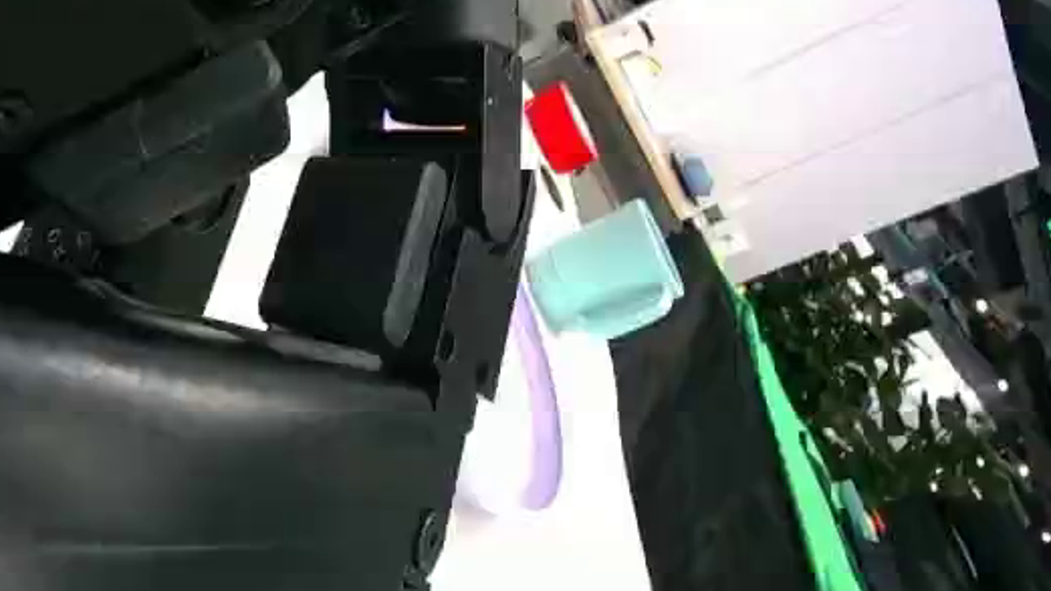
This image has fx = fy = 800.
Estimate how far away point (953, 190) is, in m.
2.40
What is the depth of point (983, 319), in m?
4.55
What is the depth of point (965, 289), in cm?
454.5
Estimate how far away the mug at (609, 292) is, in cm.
58.8
